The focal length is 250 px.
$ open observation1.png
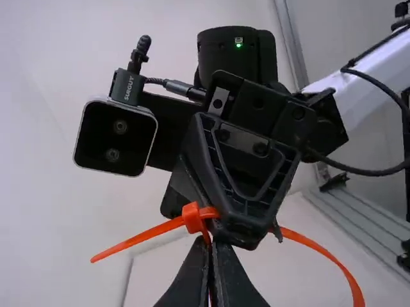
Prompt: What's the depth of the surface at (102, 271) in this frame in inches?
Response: 28.6 inches

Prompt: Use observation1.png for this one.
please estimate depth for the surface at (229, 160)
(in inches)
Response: 5.2 inches

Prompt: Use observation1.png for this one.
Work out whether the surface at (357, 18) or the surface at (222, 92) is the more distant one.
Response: the surface at (357, 18)

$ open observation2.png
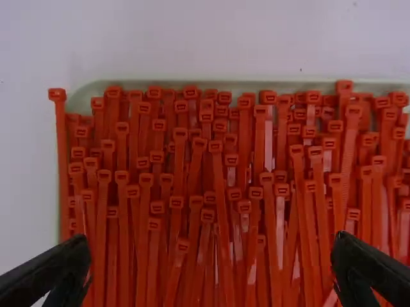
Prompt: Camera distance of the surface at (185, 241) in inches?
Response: 6.4 inches

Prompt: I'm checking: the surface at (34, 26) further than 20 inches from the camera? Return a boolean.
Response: false

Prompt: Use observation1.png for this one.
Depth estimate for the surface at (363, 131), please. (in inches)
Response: 36.8 inches

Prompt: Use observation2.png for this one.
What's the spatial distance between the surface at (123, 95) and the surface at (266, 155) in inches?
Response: 4.2 inches

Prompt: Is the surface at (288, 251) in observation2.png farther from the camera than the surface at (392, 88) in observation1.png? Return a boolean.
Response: false

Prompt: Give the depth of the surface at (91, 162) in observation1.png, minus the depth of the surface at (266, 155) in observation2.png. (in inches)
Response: -1.0 inches

